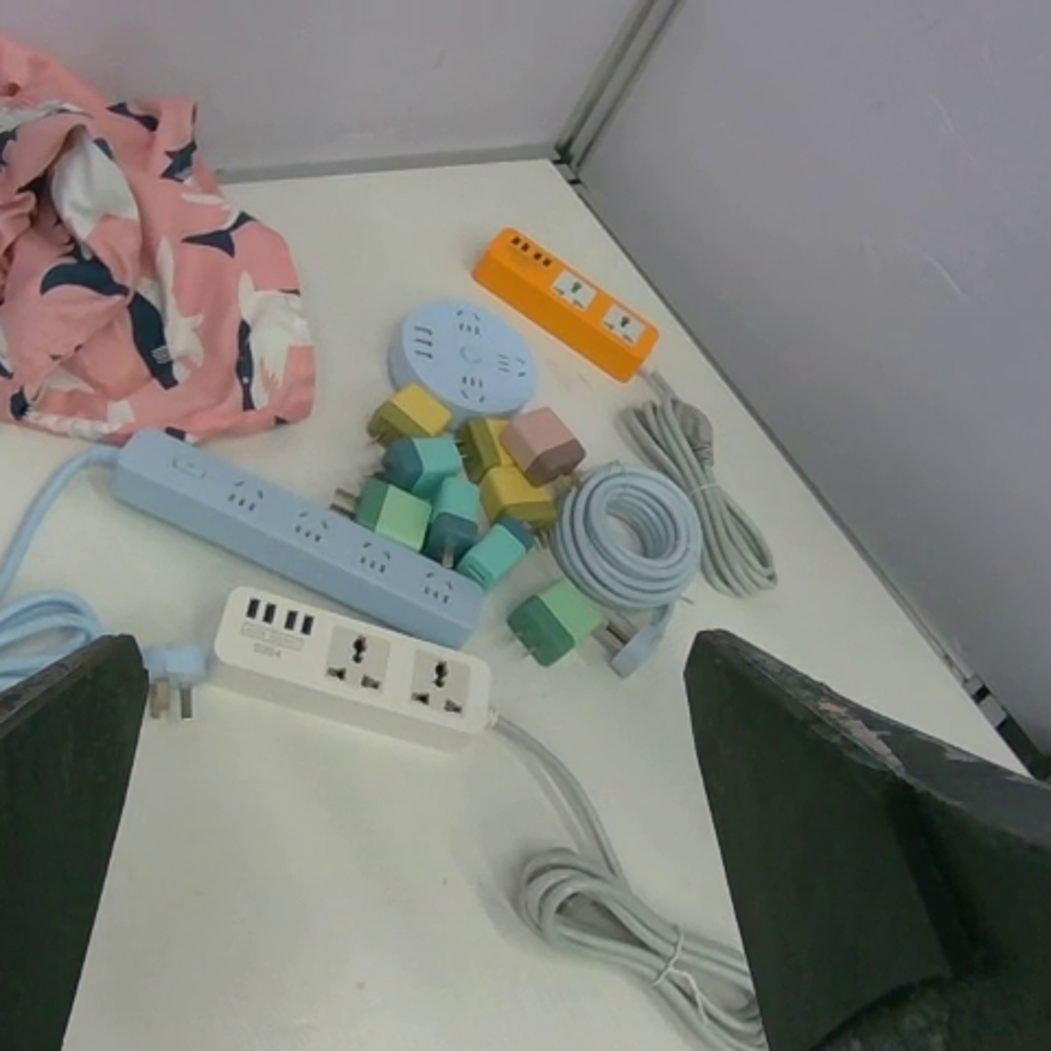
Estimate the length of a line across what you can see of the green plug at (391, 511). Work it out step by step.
Actual size ≈ 4.4 cm
Edge pixels: (362, 497), (425, 529)
Size in the image = √((425 - 362)² + (529 - 497)²) = 71 px
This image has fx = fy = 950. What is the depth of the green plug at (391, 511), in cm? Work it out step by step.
Distance from the camera = focal length × actual size / size in the image = 950 × 4.4 / 71 = 58.9 cm
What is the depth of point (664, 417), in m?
0.742
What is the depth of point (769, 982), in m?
0.115
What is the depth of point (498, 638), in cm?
60.3
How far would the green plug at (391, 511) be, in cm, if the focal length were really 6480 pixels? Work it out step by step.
Distance from the camera = focal length × actual size / size in the image = 6480 × 4.4 / 71 = 401.6 cm
